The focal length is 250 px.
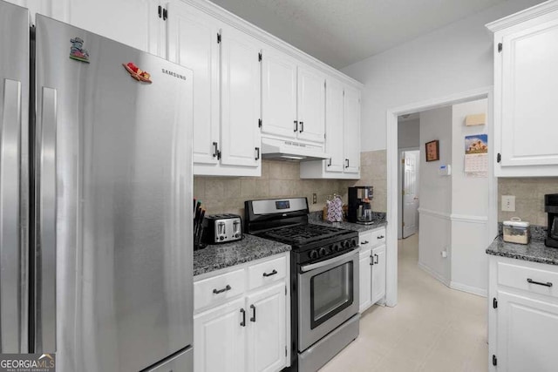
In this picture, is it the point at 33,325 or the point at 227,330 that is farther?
the point at 227,330

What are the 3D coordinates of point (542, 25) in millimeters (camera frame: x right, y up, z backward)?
(1770, 1076, -1695)

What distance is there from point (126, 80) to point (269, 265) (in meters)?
1.27

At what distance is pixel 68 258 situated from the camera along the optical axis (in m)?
0.80

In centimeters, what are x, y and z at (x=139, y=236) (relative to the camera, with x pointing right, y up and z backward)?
(-53, -19, -97)

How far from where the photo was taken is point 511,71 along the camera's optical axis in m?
1.81

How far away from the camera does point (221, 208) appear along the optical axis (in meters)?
2.12

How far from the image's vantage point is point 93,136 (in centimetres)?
85

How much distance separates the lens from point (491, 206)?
7.07 ft

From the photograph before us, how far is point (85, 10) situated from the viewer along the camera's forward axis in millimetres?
1202

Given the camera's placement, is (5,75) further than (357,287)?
No

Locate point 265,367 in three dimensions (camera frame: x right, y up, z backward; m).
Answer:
(-0.09, -1.17, -1.63)

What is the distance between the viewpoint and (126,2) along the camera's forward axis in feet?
4.39

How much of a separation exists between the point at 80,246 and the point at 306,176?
2.17 m

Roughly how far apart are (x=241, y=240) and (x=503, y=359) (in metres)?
1.88

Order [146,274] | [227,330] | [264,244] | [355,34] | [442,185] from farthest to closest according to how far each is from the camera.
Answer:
[442,185]
[355,34]
[264,244]
[227,330]
[146,274]

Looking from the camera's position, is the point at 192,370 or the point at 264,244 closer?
the point at 192,370

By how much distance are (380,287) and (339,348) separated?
3.12ft

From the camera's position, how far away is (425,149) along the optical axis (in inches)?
155

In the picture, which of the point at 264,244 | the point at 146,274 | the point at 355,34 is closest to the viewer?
the point at 146,274

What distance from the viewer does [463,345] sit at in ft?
7.08

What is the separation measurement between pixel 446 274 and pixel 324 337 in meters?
2.41

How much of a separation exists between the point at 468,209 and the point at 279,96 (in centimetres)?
283
